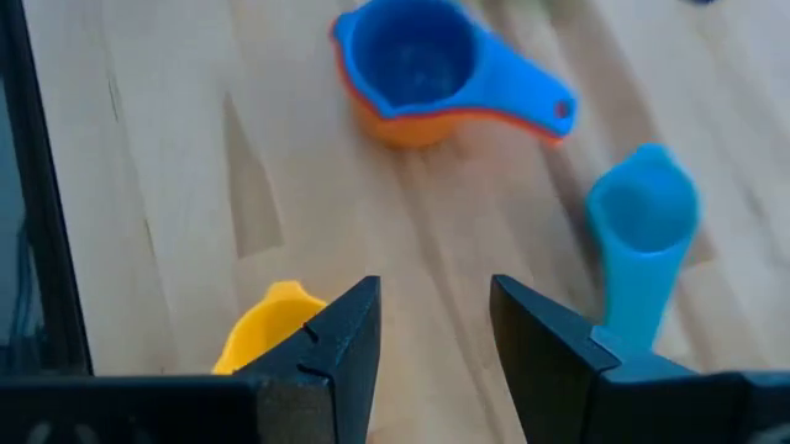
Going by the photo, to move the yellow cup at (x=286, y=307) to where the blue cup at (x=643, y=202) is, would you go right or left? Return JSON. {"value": "right"}
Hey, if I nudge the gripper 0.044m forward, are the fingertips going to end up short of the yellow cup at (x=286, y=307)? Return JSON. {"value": true}
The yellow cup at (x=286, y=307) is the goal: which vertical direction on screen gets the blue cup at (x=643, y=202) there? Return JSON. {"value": "down"}
